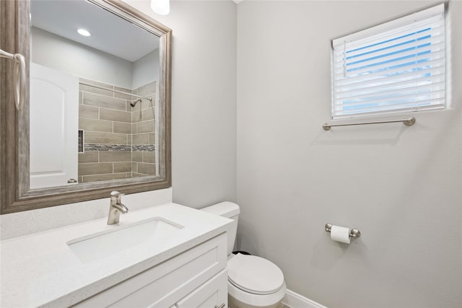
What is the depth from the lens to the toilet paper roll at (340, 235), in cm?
127.9
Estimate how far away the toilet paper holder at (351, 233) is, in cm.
127.2
